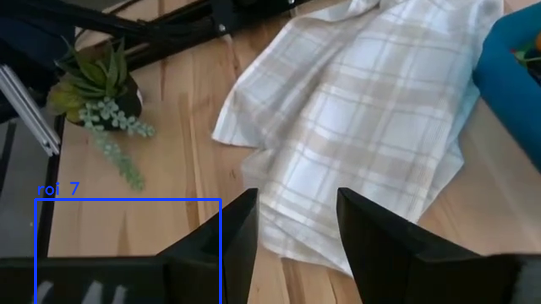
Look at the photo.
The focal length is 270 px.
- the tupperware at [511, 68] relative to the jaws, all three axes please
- 193 mm to the right, 41 mm up and 150 mm forward.
